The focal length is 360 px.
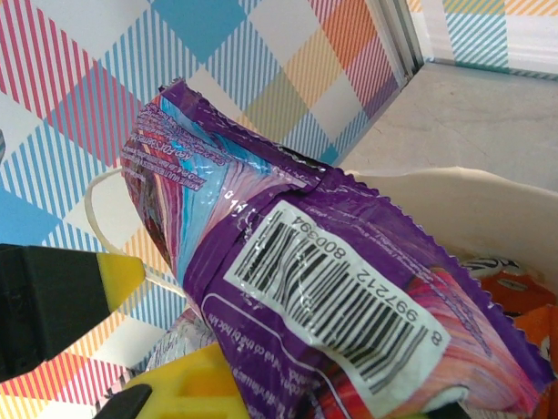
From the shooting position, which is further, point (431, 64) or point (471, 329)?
point (431, 64)

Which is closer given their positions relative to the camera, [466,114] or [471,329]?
[471,329]

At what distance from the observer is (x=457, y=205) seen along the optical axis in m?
0.201

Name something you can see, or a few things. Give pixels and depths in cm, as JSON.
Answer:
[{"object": "purple packet", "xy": [332, 291], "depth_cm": 5.8}]

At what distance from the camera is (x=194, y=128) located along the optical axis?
0.081 metres

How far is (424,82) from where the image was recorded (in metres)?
0.581

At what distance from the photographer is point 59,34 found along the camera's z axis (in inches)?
14.13

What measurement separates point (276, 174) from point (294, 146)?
1.748 ft

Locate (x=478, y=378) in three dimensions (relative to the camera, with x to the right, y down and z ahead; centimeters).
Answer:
(3.2, 2.7, 5.7)

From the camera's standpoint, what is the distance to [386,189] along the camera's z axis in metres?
0.221

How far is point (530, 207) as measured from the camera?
6.55 inches

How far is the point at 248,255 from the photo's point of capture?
63 mm

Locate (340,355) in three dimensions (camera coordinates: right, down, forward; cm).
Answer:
(1.0, 2.3, 5.5)

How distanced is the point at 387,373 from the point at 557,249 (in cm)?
16.9

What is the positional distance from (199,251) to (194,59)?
1.431 ft

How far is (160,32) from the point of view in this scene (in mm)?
411

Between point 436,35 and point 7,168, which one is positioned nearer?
point 7,168

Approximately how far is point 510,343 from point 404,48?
0.644 m
